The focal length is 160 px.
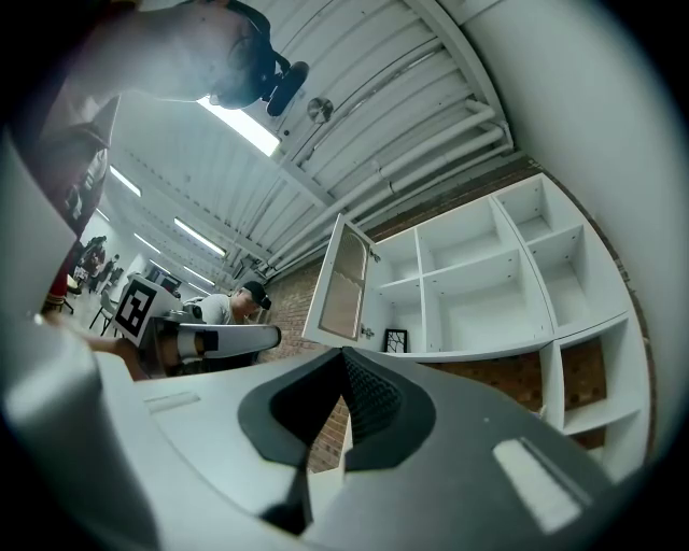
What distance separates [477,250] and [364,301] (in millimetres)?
681

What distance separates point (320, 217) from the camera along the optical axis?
5.564ft

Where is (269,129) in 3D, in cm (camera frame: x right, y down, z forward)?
(-61.6, -117.9, 101.1)

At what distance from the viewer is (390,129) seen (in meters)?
1.16

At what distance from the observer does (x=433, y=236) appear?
0.85 m

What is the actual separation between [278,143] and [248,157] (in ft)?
2.65

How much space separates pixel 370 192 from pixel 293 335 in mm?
1779

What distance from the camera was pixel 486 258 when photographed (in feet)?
1.60

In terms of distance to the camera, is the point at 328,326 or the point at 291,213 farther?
the point at 291,213

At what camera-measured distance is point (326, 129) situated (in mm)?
1238

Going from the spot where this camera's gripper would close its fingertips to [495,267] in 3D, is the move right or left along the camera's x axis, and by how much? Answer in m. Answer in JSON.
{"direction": "right", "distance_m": 0.604}

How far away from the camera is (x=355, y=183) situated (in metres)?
1.69

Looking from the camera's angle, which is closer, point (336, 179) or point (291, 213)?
point (336, 179)

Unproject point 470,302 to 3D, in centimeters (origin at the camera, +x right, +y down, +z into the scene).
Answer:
(59.8, 14.2, 65.4)

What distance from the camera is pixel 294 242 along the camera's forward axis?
6.883 ft

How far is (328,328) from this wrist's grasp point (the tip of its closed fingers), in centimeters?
52.3

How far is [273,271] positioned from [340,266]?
2524 millimetres

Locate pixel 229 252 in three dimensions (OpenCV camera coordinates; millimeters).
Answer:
(-2693, -484, 3352)

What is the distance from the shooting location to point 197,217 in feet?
7.47

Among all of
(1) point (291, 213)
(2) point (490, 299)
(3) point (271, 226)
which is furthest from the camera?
(3) point (271, 226)

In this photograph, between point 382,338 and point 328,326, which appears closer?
point 328,326

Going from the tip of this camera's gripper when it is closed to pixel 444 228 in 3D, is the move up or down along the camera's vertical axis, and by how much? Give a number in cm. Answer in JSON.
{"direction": "up", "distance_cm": 29.3}

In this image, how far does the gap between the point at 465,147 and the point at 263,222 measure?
9.008 feet

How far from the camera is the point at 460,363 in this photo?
0.58 meters

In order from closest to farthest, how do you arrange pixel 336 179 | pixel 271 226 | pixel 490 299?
pixel 490 299 → pixel 336 179 → pixel 271 226

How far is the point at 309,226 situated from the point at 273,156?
33.60 inches

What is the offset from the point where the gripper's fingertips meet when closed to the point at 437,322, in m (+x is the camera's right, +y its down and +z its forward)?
(0.431, 0.172, 0.562)
